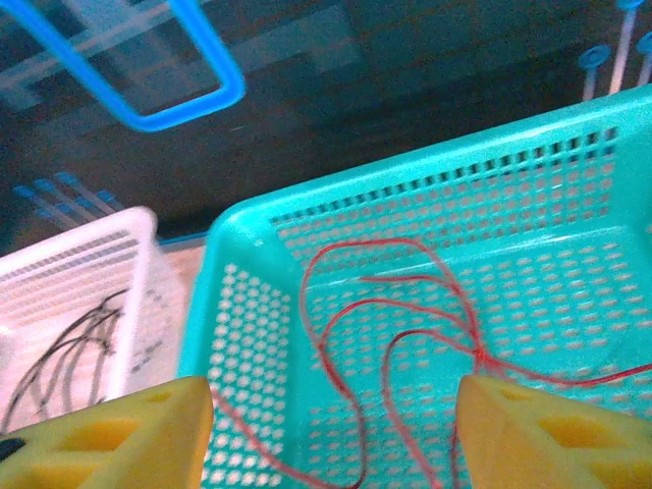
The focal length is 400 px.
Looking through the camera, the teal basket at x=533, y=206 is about 30 cm away.
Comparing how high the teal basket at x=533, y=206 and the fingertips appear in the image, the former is higher.
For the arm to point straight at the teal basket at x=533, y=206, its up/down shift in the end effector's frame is 3 cm down.
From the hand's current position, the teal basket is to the right.
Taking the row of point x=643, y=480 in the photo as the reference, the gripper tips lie above it.
